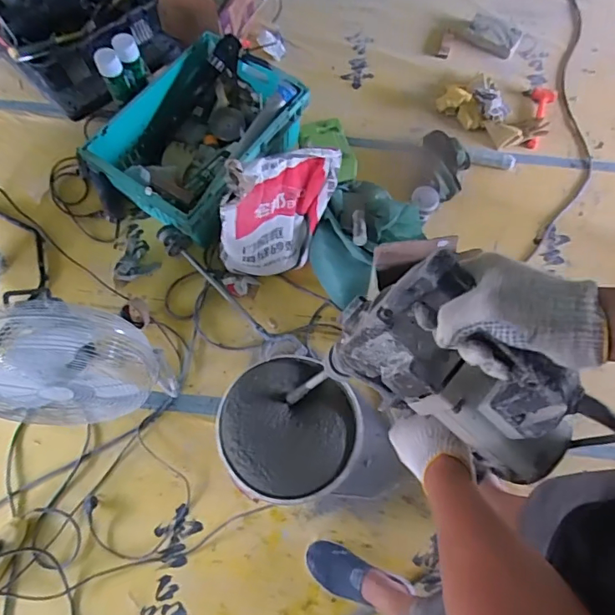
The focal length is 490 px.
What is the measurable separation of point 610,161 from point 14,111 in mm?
2023

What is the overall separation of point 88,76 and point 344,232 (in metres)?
0.985

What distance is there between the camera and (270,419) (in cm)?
101.9

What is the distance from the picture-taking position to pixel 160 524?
1248 millimetres

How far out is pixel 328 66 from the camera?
5.891 ft

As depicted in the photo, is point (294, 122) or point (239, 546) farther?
point (294, 122)

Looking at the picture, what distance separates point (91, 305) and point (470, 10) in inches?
67.09

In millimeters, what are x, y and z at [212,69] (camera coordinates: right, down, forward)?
(-295, -740, 1517)

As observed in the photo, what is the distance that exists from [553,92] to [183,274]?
4.676 feet

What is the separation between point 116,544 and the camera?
1224 mm

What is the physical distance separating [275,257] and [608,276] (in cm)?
104.0

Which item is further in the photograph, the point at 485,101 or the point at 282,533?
the point at 485,101

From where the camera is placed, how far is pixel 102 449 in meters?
1.297

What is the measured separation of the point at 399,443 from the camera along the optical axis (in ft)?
2.007

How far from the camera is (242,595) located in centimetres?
120.1

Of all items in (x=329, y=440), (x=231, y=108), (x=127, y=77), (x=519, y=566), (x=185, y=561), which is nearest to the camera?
(x=519, y=566)

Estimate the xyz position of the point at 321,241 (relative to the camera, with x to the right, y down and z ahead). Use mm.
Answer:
(38, -183, 1361)

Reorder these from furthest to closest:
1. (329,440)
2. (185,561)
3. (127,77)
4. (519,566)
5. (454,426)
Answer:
1. (127,77)
2. (185,561)
3. (329,440)
4. (454,426)
5. (519,566)

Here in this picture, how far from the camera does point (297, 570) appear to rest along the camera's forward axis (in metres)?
1.222

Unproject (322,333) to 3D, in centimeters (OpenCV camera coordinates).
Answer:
(4.6, 7.8, 144.9)

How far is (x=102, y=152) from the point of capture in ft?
4.636

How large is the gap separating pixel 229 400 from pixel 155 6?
1.307 m

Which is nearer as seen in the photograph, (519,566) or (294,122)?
(519,566)
